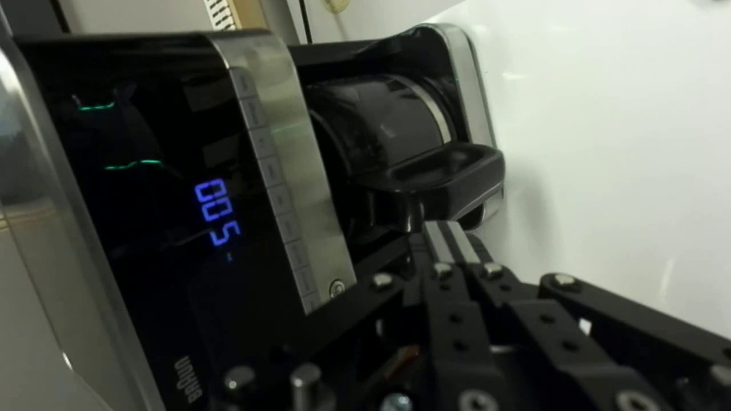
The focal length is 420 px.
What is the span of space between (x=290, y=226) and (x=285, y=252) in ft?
0.048

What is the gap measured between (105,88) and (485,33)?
29.0 centimetres

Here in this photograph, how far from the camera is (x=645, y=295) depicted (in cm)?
33.9

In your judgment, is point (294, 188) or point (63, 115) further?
point (294, 188)

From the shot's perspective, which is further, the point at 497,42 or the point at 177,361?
the point at 497,42

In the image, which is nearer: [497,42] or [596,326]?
[596,326]

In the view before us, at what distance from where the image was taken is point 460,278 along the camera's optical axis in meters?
0.125

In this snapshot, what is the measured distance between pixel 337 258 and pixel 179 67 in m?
0.131

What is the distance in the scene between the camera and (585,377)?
0.077 m

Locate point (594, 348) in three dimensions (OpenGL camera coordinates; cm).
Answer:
(4.8, -3.0, -8.9)

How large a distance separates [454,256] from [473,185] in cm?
15.2

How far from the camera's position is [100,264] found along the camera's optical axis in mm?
174

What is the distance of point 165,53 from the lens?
193 millimetres

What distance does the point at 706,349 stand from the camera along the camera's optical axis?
0.095 metres

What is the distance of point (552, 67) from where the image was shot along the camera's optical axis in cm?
32.8

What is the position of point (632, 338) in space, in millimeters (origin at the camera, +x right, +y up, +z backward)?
(66, -33, -104)

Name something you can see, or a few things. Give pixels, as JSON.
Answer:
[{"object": "carafe handle", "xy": [451, 172]}, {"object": "round button", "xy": [337, 289]}]

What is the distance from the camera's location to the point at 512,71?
34.9 centimetres
